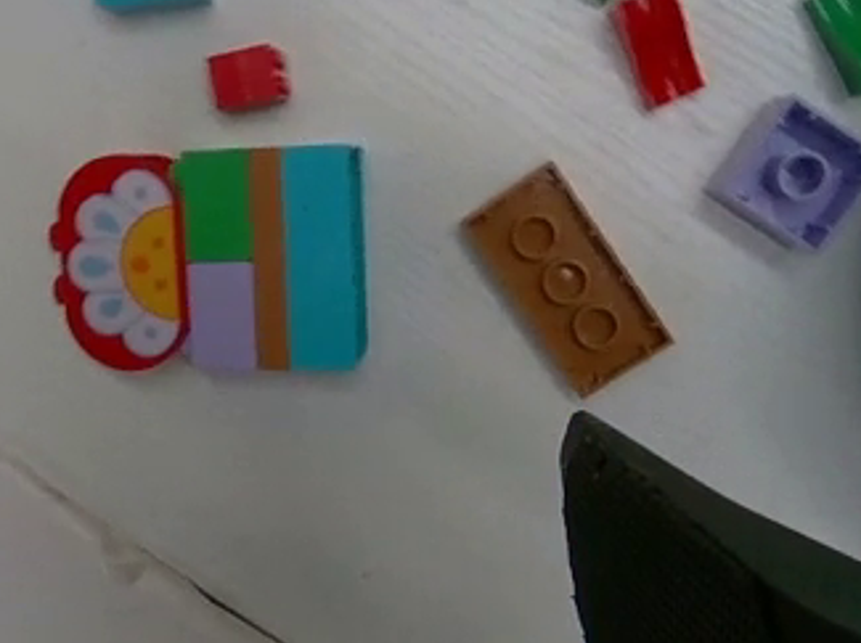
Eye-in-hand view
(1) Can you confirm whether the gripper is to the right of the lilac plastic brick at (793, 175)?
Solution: no
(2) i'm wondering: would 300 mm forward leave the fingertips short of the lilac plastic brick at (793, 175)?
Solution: no
